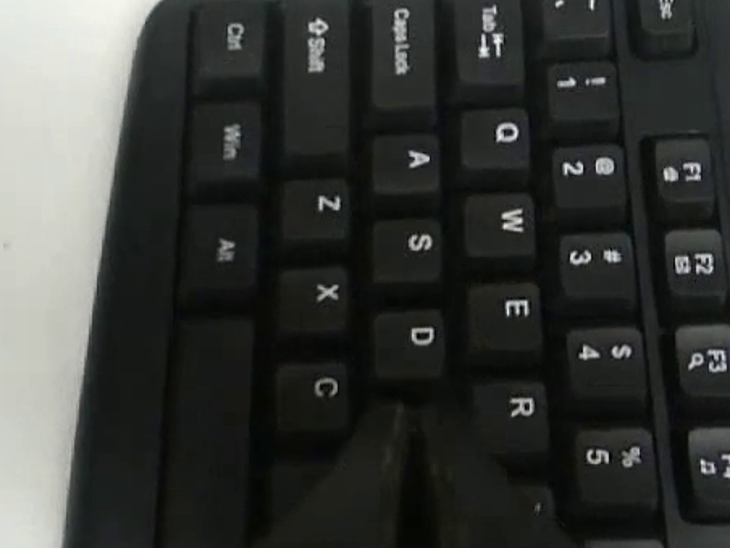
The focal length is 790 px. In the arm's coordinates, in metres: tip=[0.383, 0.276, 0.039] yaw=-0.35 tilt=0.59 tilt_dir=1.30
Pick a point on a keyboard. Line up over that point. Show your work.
Keyboard: pixel (488, 188)
Going straight down, the gripper lands at: (416, 493)
Error right in the picture ~ 0.014 m
Error up in the picture ~ 0.061 m
Picture right, in the arm's axes = (cos(yaw), sin(yaw)) = (cos(-0.35), sin(-0.35)) = (0.939, -0.343)
Picture up, in the arm's axes = (-sin(yaw), cos(yaw)) = (0.343, 0.939)
Move = error right * picture right + error up * picture up = 0.014 * (0.939, -0.343) + 0.061 * (0.343, 0.939) = (0.034, 0.052) m
Goal = tip + move = (0.383, 0.276) + (0.034, 0.052) = (0.417, 0.328) m
Length of the move = sqrt(0.034**2 + 0.052**2) = 0.062 m
Lined up before the move (within 0.02 m)? 0.062 >= 0.02, so no
